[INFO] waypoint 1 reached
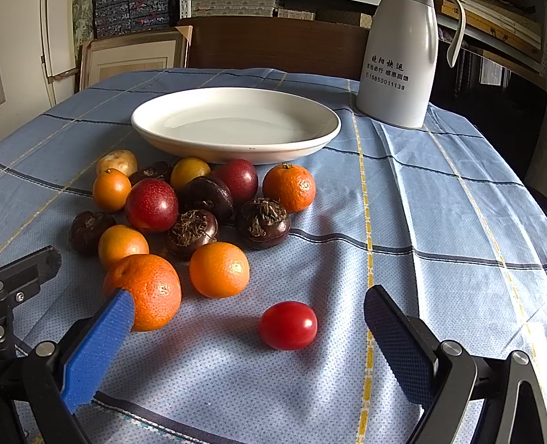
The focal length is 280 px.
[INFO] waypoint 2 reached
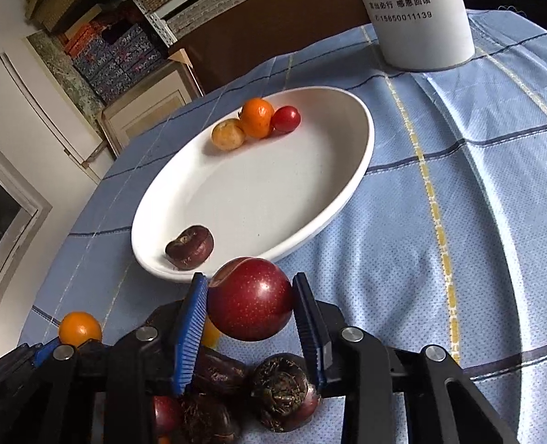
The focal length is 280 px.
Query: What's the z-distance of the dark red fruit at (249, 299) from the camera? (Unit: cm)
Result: 11.1 centimeters
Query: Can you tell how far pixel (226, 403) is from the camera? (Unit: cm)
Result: 13.5 centimeters
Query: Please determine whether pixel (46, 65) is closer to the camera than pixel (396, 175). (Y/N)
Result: N
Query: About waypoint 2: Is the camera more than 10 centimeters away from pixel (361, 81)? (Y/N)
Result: Y
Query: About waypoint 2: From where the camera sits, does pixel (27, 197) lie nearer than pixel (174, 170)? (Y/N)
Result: N
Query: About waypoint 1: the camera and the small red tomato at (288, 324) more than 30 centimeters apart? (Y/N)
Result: N
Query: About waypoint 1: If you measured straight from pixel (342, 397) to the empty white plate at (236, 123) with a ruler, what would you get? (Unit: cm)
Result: 34.9 centimeters
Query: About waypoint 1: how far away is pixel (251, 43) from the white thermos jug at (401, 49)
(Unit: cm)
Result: 93.1 centimeters
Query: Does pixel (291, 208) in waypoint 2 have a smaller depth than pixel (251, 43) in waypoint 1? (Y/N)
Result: Y
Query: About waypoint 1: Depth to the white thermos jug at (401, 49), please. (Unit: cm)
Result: 37.1 centimeters
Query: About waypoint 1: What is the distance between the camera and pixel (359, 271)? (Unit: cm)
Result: 20.2 centimeters
